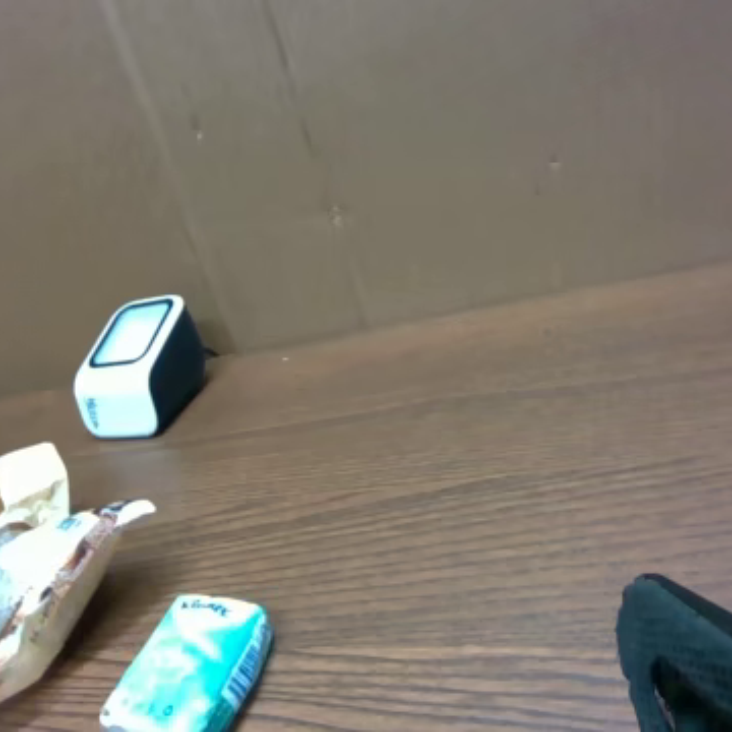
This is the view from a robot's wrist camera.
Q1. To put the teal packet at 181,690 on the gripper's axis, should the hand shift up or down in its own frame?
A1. It's down.

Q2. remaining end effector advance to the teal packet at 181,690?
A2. 13.3 cm more.

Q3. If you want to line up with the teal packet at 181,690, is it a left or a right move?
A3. It's left for the teal packet at 181,690.

